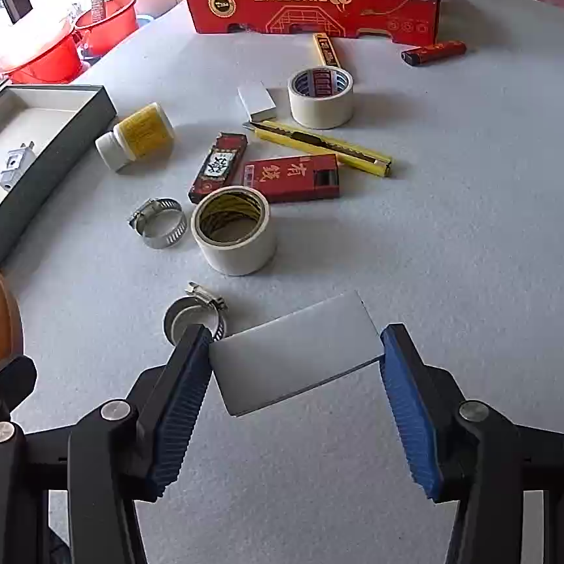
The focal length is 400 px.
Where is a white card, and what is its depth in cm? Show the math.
Location: (298, 355)
Edges: (217, 383), (373, 324)
Size in the image = √((373 − 217)² + (383 − 324)²) = 167 px
Physical size ≈ 5.0 cm
Depth = focal length × physical size ÷ size in the image = 400 × 5.0 ÷ 167 = 12.0 cm
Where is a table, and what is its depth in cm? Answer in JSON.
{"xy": [520, 188], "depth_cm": 26.3}
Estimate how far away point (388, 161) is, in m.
0.28
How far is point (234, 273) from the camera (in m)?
0.24
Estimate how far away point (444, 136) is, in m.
0.30
